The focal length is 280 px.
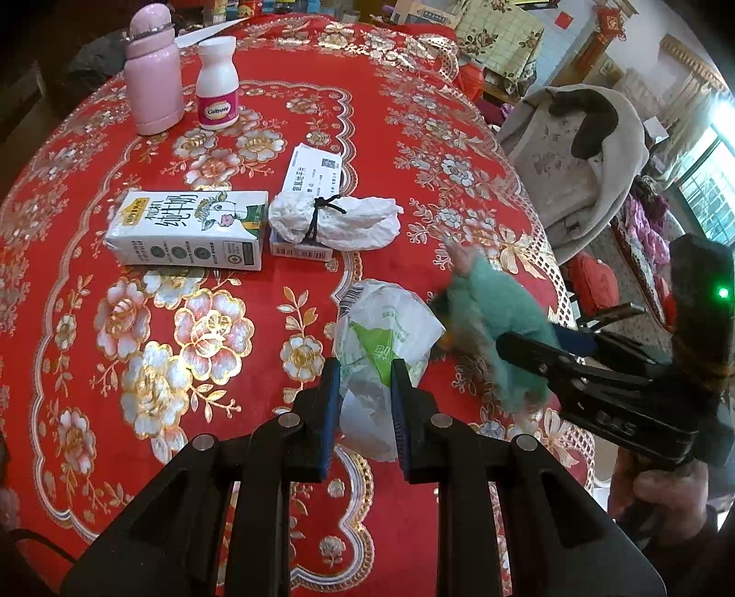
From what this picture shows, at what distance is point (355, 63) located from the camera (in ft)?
1.391

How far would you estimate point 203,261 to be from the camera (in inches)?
6.55

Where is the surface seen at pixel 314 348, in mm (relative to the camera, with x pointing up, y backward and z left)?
(-31, -178, 31)

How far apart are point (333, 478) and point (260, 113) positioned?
374 millimetres

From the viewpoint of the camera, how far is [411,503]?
0.149 m

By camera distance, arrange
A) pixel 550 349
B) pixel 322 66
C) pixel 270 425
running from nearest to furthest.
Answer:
pixel 270 425, pixel 550 349, pixel 322 66

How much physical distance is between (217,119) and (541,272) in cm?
40.0

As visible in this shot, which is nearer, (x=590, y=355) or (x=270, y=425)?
(x=270, y=425)

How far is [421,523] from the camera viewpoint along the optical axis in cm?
14.3

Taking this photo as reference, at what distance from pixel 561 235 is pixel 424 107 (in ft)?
1.840

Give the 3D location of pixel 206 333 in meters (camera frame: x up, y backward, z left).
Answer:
(-0.021, -0.163, 0.102)

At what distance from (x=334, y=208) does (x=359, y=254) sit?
0.189ft

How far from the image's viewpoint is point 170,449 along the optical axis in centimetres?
12.5

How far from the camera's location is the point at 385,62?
1.503 ft

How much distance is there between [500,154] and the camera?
383 mm

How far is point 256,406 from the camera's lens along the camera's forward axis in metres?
0.153

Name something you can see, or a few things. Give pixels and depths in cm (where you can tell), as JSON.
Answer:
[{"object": "white pill bottle", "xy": [218, 85], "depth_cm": 19.7}, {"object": "jacket", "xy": [573, 155], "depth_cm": 50.8}, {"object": "pink flask", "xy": [153, 74]}, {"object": "milk carton", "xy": [188, 229], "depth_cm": 14.8}, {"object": "white printed box", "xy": [312, 177], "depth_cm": 21.5}]

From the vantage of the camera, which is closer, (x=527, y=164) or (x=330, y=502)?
(x=330, y=502)
